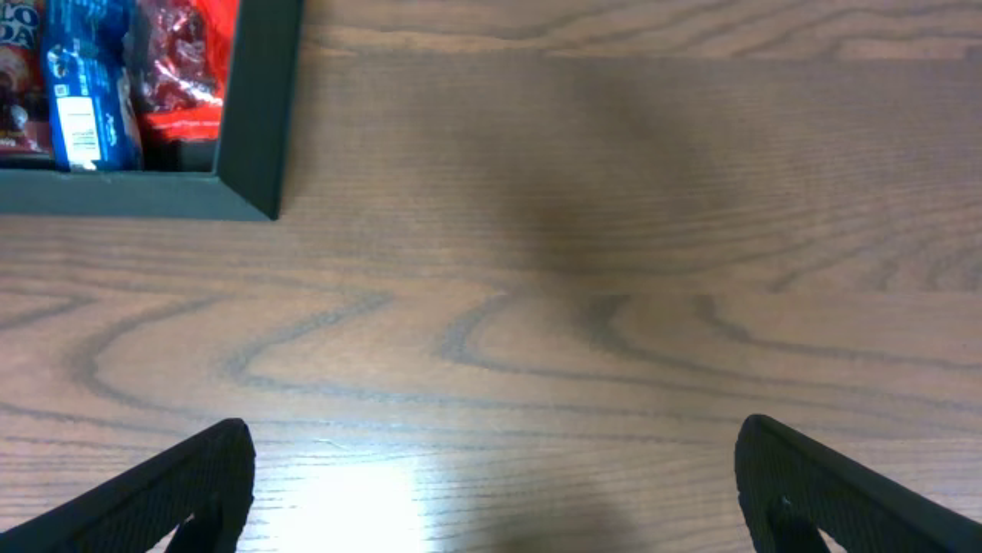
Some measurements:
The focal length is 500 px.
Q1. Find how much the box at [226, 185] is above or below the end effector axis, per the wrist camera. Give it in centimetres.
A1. 0.5 centimetres up

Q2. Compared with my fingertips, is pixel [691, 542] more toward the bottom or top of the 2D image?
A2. bottom

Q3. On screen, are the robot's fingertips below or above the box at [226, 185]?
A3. below

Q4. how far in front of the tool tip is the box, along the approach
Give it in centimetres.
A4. 18.4 centimetres

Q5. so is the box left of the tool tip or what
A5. yes

